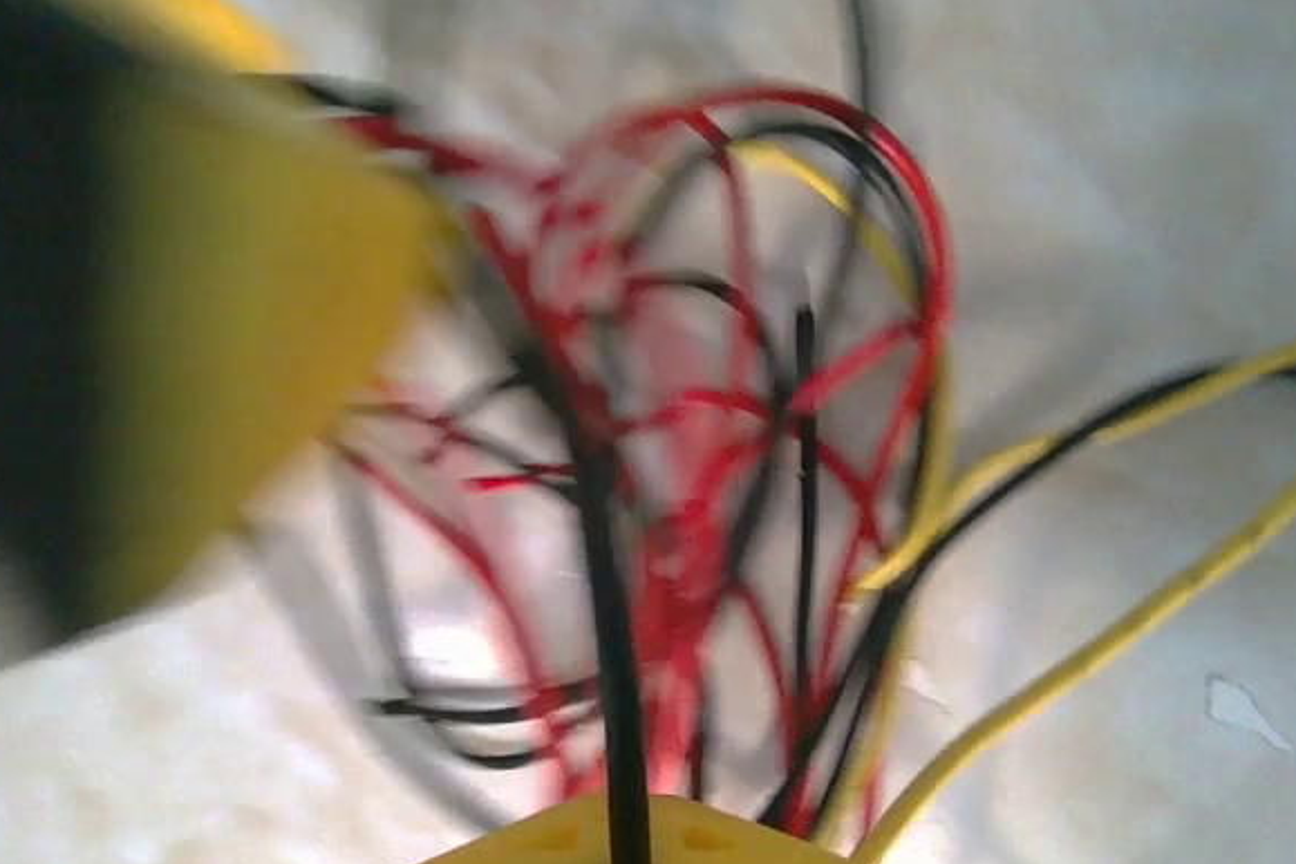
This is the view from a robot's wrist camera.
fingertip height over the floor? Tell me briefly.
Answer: The tips are 0.088 meters up.
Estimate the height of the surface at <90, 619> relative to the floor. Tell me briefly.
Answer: It's 0.130 meters up.
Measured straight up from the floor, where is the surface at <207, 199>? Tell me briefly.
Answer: Its height is 0.135 meters.
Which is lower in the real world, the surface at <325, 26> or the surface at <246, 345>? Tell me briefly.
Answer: The surface at <325, 26> is lower.
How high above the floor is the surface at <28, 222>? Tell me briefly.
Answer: Its height is 0.141 meters.
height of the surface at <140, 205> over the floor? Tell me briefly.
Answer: Its height is 0.137 meters.
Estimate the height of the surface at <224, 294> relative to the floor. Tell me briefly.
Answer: Its height is 0.132 meters.
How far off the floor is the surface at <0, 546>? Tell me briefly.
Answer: It's 0.137 meters up.
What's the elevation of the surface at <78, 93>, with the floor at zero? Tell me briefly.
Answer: It's 0.141 meters up.
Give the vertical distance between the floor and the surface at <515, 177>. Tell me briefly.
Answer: Its height is 0.000 meters.
